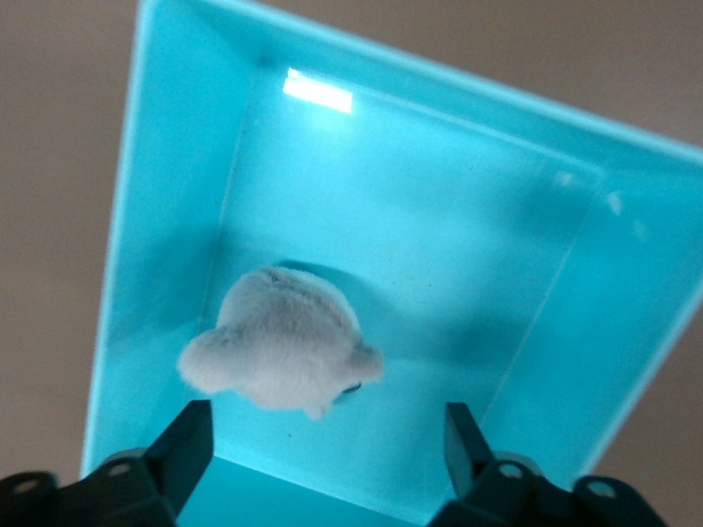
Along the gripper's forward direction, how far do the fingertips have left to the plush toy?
approx. 4.7 centimetres

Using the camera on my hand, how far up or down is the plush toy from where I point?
2.0 centimetres up

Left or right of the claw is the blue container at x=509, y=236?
right

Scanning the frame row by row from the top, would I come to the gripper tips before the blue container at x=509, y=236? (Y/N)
N

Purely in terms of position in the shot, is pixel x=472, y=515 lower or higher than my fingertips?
lower

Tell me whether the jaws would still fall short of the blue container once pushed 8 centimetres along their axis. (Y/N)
Y

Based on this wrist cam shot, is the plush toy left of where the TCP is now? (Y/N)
Y

